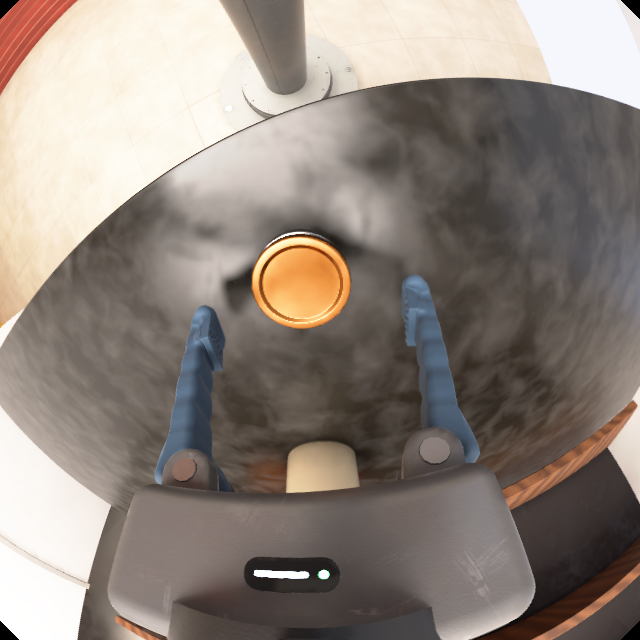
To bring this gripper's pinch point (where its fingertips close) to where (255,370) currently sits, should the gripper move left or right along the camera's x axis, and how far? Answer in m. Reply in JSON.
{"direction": "left", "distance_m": 0.050}

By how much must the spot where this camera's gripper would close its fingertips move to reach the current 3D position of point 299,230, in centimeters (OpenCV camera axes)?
(-0.5, -4.8, -1.9)

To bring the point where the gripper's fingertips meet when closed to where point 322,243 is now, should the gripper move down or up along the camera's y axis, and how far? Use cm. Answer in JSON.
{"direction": "up", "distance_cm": 3.5}

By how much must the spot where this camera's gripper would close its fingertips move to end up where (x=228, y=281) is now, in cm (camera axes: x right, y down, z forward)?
(-6.0, -2.1, 1.0)

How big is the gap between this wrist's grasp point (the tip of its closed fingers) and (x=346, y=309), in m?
0.037

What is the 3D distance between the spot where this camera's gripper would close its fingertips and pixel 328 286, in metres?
0.026

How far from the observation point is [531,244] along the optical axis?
0.173 meters

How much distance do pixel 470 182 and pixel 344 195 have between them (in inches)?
3.72

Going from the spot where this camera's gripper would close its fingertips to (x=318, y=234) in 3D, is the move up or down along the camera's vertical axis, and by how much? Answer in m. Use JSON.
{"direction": "up", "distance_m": 0.045}

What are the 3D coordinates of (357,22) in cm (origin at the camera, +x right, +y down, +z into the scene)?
(15.6, -123.9, 58.5)

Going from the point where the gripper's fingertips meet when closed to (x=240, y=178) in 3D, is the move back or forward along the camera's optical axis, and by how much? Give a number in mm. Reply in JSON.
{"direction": "back", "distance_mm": 27}

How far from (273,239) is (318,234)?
2.8 cm

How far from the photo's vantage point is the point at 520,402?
284 millimetres

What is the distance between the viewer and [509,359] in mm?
239

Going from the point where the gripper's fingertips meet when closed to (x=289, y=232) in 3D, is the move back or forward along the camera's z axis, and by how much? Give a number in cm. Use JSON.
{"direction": "back", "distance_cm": 2.1}

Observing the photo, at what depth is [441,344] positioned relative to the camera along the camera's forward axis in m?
0.108

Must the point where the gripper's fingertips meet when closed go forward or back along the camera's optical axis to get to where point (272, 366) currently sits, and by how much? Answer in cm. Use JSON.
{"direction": "forward", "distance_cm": 5.1}

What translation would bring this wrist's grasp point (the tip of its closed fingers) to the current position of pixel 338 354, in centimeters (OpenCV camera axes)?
(2.3, 3.6, 4.7)
